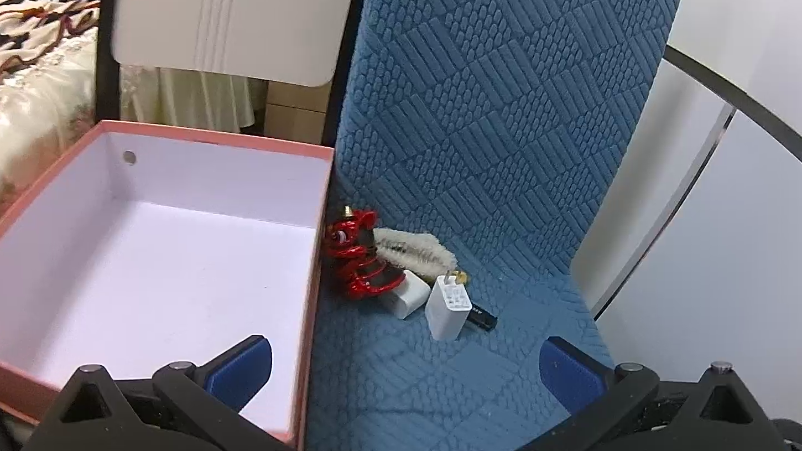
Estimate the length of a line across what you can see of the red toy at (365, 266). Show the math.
Real size ≈ 8.2 cm
Endpoints: (342, 218), (378, 294)
Size in the image = √((378 - 342)² + (294 - 218)²) = 84 px
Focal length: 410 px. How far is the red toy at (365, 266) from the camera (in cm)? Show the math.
Distance from the camera = focal length · real size / size in the image = 410 · 8.2 / 84 = 40.0 cm
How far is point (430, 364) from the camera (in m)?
0.387
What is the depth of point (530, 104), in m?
0.410
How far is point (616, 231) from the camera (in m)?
0.583
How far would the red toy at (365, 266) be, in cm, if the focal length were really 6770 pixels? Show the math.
Distance from the camera = focal length · real size / size in the image = 6770 · 8.2 / 84 = 660.9 cm
